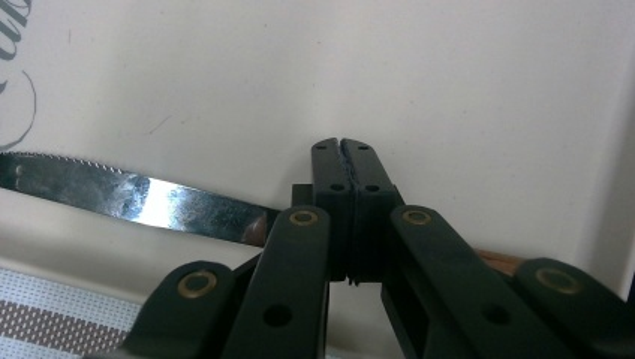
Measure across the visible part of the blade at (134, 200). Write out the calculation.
Physical size ≈ 1.5 cm
Edge pixels: (129, 220), (141, 175)
Size in the image = √((141 - 129)² + (220 - 175)²) = 47 px
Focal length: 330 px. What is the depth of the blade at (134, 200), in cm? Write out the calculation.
Depth = focal length · physical size / size in the image = 330 · 1.5 / 47 = 10.5 cm
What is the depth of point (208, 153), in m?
0.107
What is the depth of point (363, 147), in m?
0.107
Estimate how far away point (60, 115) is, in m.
0.104
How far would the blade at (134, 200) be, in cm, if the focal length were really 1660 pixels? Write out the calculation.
Depth = focal length · physical size / size in the image = 1660 · 1.5 / 47 = 53.0 cm
